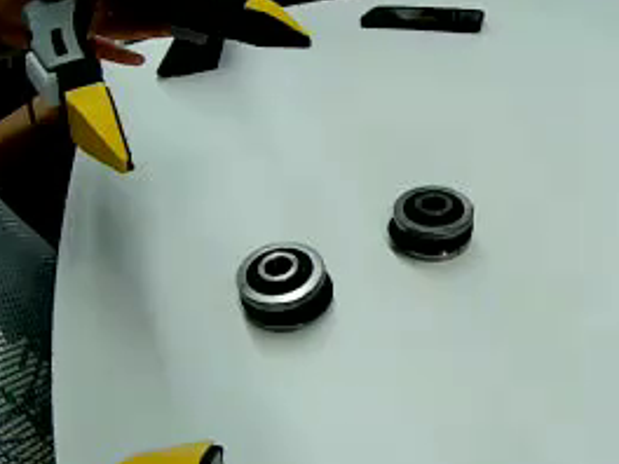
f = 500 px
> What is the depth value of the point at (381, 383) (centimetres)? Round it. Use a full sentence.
Seen from the camera, the point at (381, 383) lies at a depth of 19 centimetres.
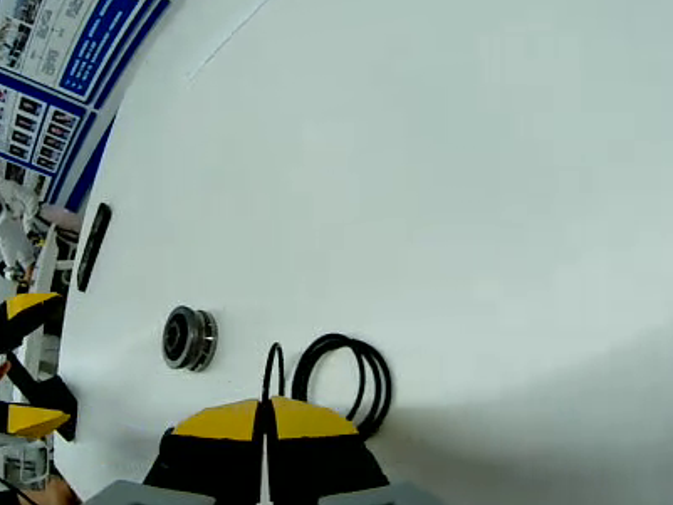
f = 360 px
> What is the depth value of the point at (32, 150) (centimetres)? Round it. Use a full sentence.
Seen from the camera, the point at (32, 150) lies at a depth of 218 centimetres.
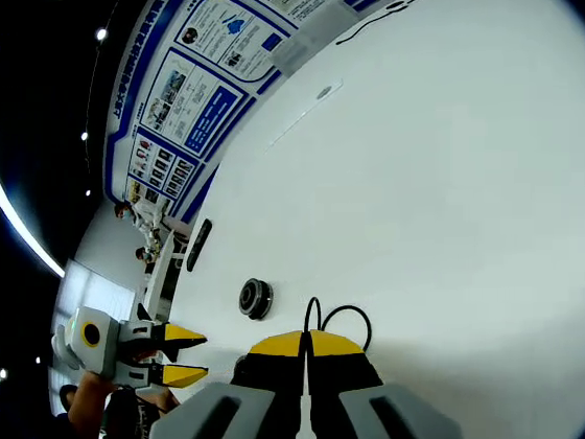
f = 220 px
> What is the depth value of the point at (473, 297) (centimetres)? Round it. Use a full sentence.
Seen from the camera, the point at (473, 297) lies at a depth of 8 centimetres.
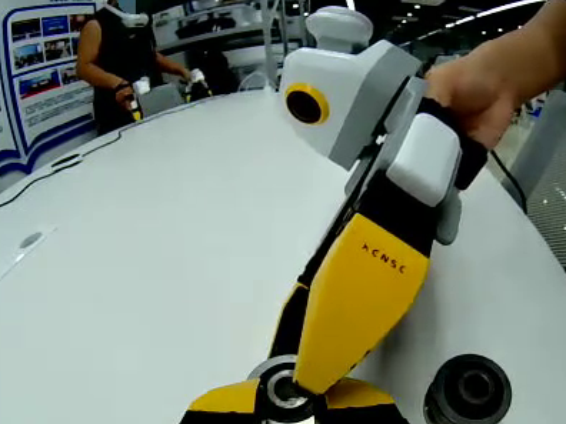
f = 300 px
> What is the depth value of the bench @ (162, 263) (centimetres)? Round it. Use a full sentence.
Seen from the camera, the bench @ (162, 263) lies at a depth of 24 centimetres.
